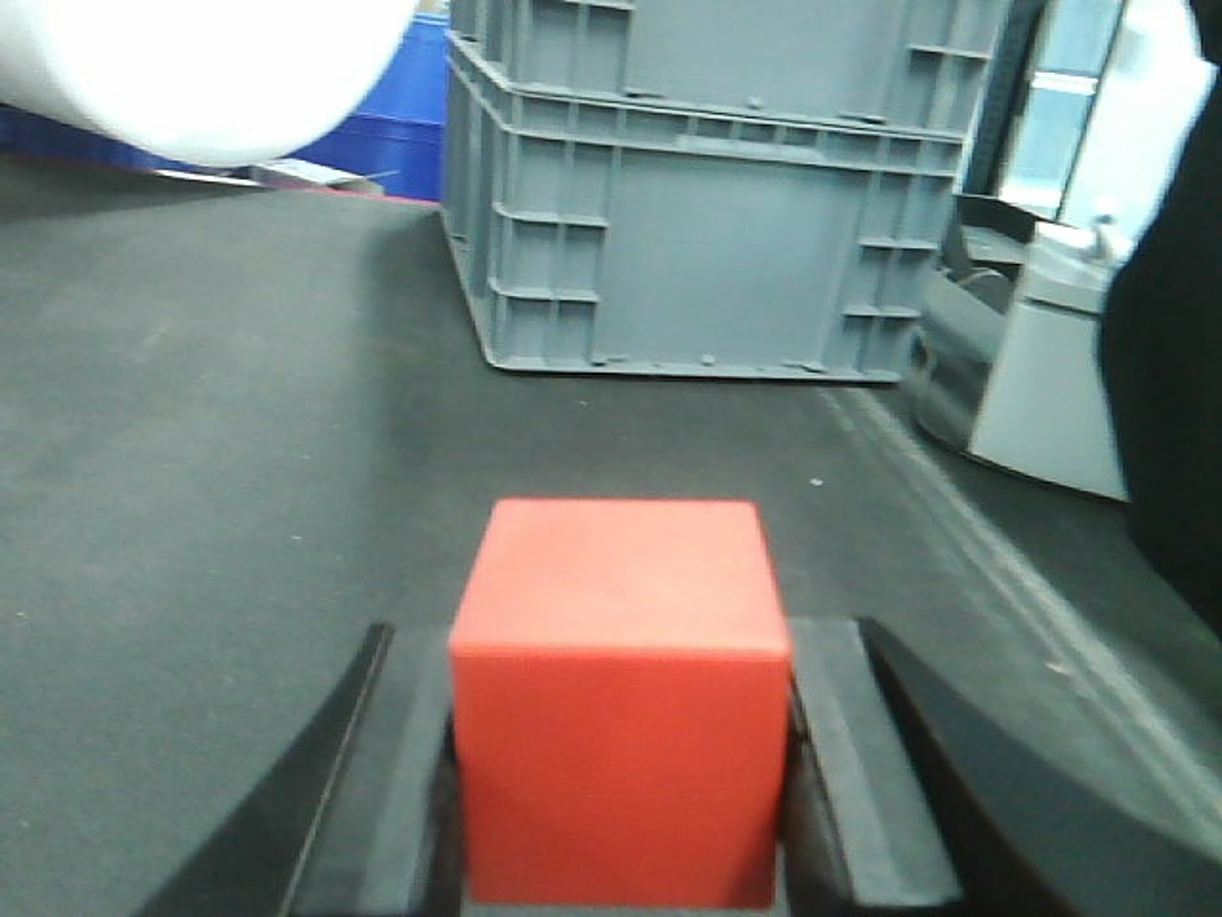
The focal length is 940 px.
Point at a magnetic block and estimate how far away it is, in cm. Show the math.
Location: (621, 709)
Edge pixels: (453, 703), (791, 703)
Apparent span = 791 − 453 = 338 px
Actual span ≈ 3.2 cm
Depth = focal length × actual span ÷ apparent span = 940 × 3.2 ÷ 338 = 8.9 cm
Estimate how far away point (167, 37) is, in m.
1.044
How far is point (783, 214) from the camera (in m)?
0.767
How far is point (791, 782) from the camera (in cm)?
9.2
